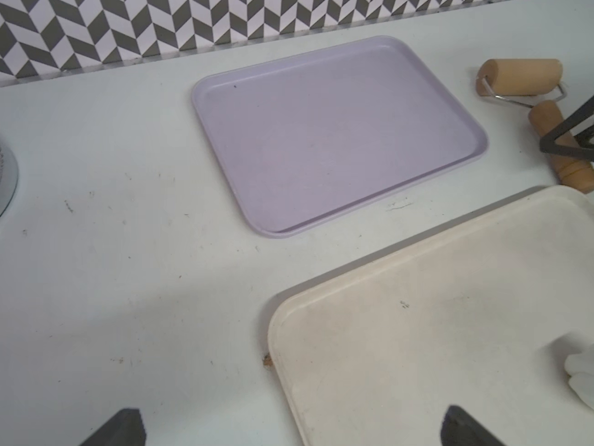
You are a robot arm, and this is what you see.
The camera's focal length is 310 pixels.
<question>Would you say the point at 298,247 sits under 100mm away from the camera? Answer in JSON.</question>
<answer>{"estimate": false}</answer>
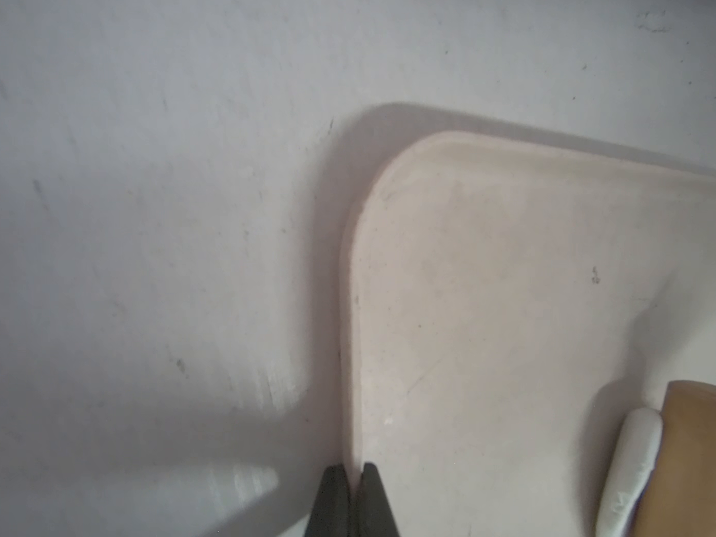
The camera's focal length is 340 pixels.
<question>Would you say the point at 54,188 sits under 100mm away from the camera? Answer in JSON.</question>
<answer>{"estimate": true}</answer>
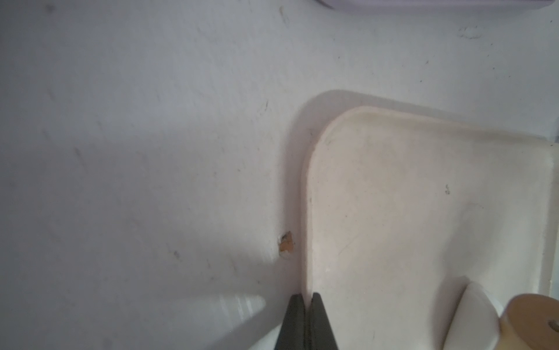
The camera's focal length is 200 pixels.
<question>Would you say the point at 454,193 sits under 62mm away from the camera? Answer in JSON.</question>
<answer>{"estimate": false}</answer>
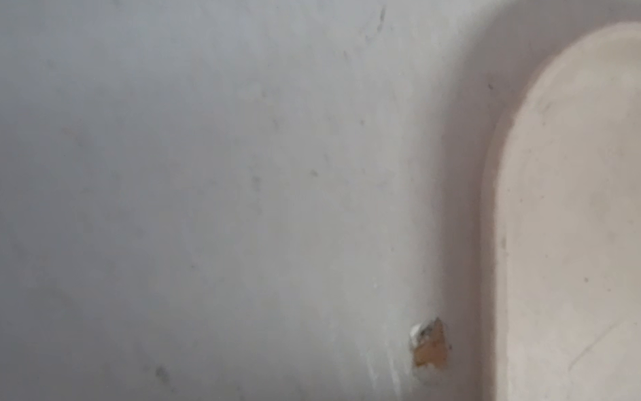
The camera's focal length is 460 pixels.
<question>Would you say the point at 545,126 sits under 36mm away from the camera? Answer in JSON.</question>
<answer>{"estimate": false}</answer>
